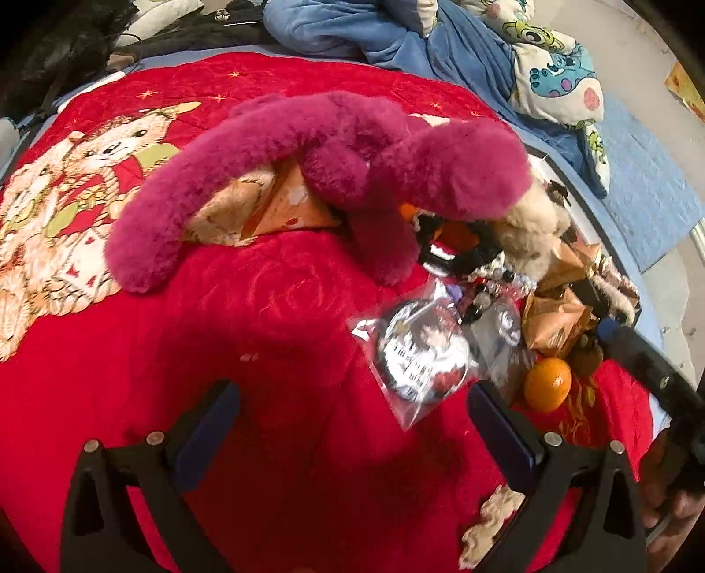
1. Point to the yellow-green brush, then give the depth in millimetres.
No yellow-green brush visible.
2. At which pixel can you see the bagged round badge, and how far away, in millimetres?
(418, 347), 137 mm
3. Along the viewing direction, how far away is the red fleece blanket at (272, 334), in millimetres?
127 mm.
